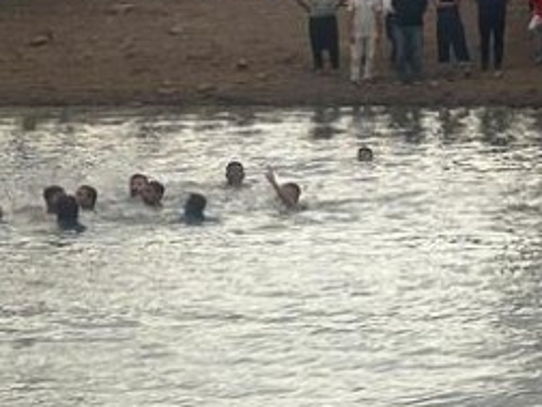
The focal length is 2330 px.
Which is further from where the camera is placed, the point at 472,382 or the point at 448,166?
the point at 448,166

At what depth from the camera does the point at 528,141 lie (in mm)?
30113

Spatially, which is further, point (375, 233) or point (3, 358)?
point (375, 233)

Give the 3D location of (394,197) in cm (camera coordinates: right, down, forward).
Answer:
(131, -7, 2488)

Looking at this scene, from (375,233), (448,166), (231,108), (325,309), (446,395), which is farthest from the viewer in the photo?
(231,108)

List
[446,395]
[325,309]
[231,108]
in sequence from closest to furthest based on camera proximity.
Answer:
[446,395]
[325,309]
[231,108]

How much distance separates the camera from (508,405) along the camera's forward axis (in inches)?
593

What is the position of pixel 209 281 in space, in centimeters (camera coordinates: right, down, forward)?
(-53, 66, 2001)

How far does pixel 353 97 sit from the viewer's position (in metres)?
34.9

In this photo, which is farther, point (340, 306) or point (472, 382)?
point (340, 306)

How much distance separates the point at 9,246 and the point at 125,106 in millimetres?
13802

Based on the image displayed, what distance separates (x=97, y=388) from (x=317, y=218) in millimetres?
8117

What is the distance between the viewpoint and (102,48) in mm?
38961

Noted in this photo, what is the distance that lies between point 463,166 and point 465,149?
1719mm

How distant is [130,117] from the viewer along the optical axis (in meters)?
34.3

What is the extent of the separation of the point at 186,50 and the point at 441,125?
7.51 meters

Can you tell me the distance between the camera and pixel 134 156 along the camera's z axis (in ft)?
95.5

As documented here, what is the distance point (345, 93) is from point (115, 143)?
552 centimetres

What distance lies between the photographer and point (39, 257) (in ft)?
70.1

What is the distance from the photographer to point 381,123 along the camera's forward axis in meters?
32.3

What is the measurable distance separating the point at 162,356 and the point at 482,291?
11.8 ft

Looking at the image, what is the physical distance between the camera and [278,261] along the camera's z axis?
20948 millimetres

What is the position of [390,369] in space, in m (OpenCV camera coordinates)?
(0.82, 1.14, 16.19)
